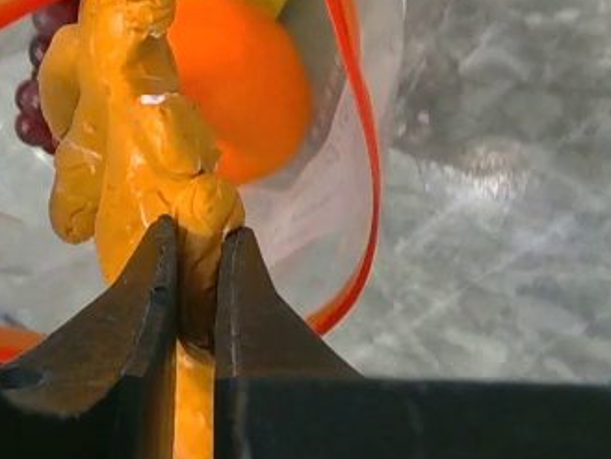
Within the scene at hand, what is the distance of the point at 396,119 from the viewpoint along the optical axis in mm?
305

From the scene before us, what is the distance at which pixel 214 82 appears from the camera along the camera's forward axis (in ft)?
0.81

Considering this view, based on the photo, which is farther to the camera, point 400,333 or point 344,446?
point 400,333

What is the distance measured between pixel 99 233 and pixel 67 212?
16 millimetres

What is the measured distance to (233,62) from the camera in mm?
249

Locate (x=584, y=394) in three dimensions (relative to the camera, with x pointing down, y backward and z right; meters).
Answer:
(0.007, -0.036, 0.013)

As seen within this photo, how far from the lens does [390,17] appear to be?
0.950ft

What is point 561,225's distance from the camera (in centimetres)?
28.5

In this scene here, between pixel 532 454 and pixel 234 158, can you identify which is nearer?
pixel 532 454

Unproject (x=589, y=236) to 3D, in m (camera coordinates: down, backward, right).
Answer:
(0.002, -0.281, 0.104)

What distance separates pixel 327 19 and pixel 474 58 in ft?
0.21

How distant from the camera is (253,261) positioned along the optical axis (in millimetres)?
120

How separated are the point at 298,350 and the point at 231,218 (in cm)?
6.0

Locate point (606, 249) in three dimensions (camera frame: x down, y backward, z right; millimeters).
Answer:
(7, -280, 109)

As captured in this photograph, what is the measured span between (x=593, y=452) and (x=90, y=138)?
0.15 metres

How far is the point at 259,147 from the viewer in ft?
0.87

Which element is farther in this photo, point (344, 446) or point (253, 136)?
point (253, 136)

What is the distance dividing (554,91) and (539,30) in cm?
2.3

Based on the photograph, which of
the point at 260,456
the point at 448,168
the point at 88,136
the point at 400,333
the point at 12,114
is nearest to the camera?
the point at 260,456

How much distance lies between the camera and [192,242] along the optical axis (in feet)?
0.44

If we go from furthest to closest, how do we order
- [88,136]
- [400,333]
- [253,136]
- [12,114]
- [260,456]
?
[12,114], [400,333], [253,136], [88,136], [260,456]

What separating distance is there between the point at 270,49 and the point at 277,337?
18.3cm

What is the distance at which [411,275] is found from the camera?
12.71 inches
